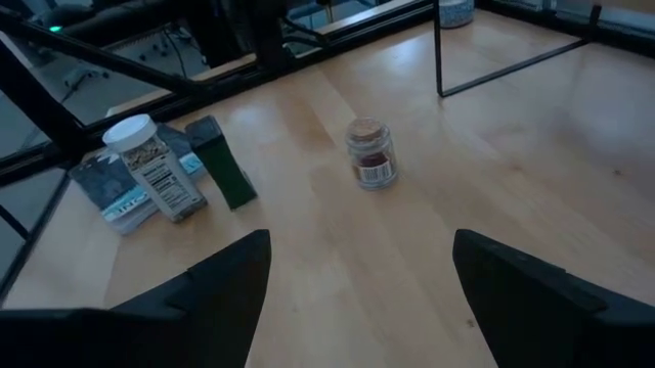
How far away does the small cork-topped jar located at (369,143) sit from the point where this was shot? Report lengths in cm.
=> Estimated at 28.4 cm.
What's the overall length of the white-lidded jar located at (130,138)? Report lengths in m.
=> It's 0.112 m long.
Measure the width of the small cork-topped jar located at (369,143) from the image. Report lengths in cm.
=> Approximately 3.7 cm.
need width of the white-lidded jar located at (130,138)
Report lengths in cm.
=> About 4.1 cm, judging by the image.
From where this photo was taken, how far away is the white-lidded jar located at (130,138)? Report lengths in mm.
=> I'd estimate 293 mm.
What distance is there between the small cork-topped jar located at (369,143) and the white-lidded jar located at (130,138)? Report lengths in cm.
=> Around 21.2 cm, point to point.
